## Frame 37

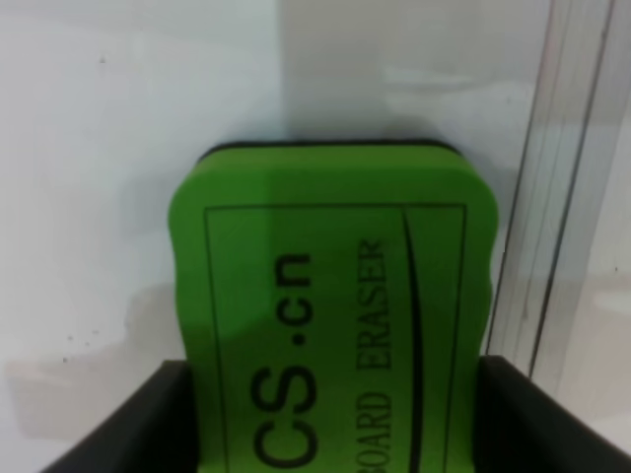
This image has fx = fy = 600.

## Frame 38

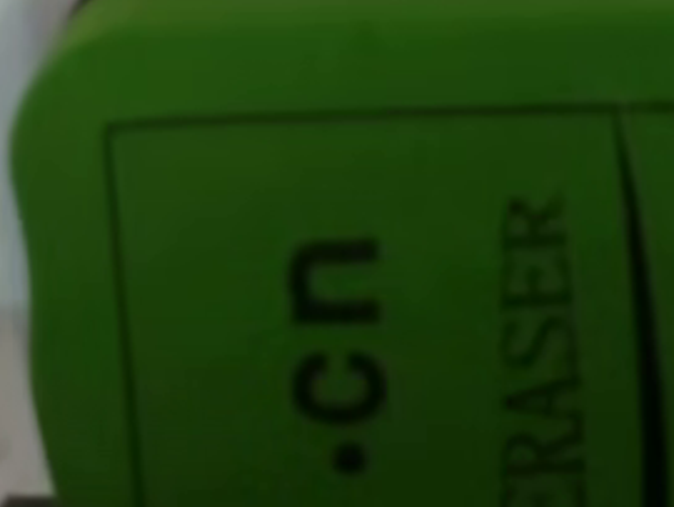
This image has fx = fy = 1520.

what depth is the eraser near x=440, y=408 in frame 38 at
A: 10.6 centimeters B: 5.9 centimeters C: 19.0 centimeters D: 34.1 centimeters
A

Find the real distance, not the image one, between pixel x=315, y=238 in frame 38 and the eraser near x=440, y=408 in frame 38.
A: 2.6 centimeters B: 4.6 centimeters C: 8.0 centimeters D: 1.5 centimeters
D

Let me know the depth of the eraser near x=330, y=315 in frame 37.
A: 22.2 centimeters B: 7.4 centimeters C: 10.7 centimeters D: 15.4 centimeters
C

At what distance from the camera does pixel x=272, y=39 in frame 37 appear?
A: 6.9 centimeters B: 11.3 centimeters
B

